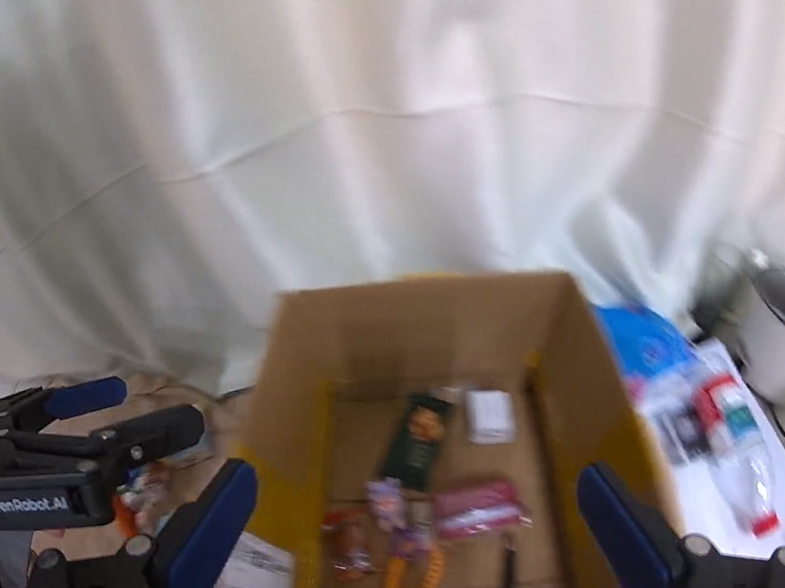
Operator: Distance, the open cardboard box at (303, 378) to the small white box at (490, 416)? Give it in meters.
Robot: 0.179 meters.
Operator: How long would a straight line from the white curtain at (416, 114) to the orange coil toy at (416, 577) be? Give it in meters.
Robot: 0.393 meters.
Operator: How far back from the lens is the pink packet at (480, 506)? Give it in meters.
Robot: 0.317 meters.
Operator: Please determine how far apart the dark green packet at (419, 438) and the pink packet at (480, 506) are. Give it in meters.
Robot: 0.090 meters.
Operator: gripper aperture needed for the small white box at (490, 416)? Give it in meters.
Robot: 0.046 meters.
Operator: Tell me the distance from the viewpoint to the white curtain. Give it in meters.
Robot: 0.282 meters.
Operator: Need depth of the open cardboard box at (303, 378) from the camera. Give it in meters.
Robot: 0.333 meters.
